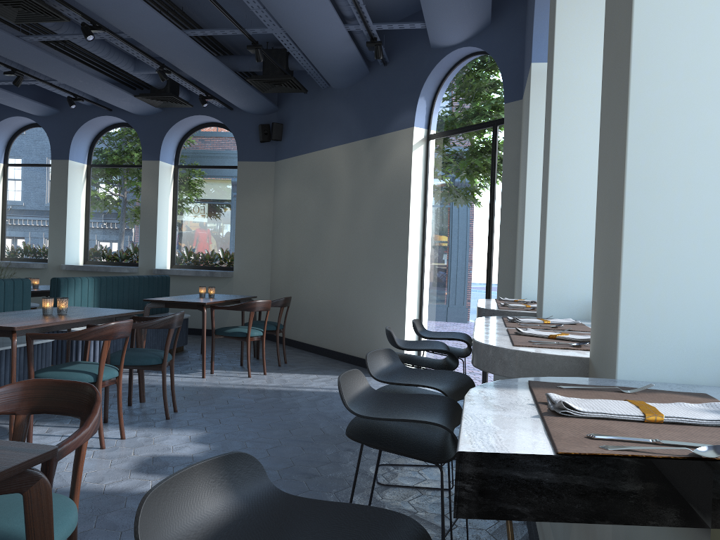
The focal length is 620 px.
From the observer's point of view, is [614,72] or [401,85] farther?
[401,85]

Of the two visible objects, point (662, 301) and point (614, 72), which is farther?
point (614, 72)

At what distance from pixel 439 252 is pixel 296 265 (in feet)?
9.13

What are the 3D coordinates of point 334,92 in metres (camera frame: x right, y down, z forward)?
(-0.33, -2.27, 7.98)

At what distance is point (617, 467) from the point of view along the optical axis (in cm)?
96

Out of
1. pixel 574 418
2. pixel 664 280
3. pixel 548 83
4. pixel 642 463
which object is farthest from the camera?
pixel 548 83

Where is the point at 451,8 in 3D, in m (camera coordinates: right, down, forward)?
(0.77, -2.19, 5.22)

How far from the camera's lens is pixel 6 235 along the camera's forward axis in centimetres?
1083

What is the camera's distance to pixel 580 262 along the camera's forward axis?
2838 mm

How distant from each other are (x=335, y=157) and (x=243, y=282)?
2665mm

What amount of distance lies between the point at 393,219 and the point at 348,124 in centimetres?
158

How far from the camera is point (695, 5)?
1255 millimetres

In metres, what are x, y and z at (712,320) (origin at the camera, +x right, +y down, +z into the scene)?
(0.71, 0.10, 1.25)

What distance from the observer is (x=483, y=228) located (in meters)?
6.02

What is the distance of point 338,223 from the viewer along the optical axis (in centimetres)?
781

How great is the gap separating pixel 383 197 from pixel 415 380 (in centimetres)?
462

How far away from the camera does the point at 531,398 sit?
1.06 metres

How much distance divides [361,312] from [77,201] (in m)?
5.77

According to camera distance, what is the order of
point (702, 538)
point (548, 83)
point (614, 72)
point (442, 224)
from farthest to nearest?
point (442, 224), point (548, 83), point (614, 72), point (702, 538)

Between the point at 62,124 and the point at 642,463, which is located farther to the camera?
the point at 62,124

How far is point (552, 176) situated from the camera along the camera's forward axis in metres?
2.86

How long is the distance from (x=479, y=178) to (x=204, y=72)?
11.6ft

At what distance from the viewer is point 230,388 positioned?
19.0 ft
